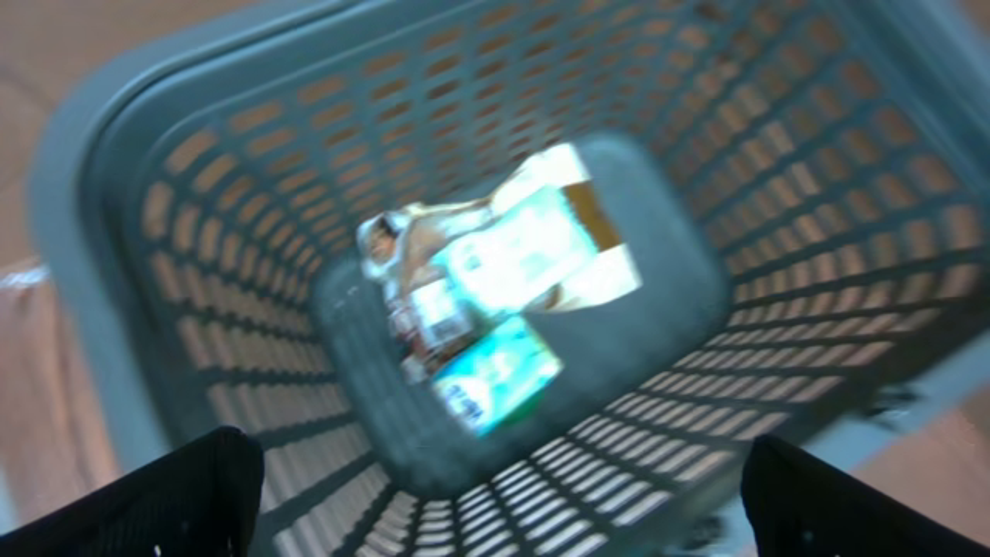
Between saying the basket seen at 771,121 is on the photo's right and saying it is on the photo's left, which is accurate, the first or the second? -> The first
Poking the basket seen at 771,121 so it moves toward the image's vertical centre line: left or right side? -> Right
